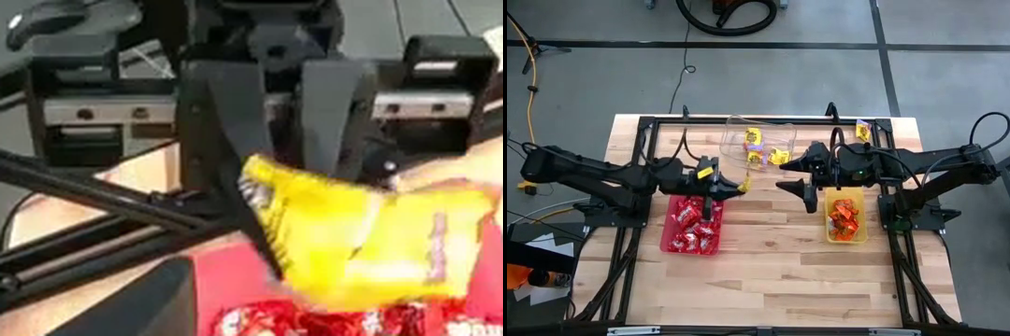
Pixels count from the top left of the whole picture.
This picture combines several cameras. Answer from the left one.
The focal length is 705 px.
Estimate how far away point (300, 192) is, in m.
0.198
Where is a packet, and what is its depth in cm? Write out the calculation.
Position in the image: (374, 243)
Edge pixels: (264, 229), (476, 255)
Size in pixels = sqrt((476 - 264)**2 + (255 - 229)**2) = 214 px
Real size ~ 6.0 cm
Depth = focal length * real size / size in pixels = 705 * 6.0 / 214 = 19.8 cm
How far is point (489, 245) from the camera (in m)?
0.543
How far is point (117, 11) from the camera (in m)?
1.038
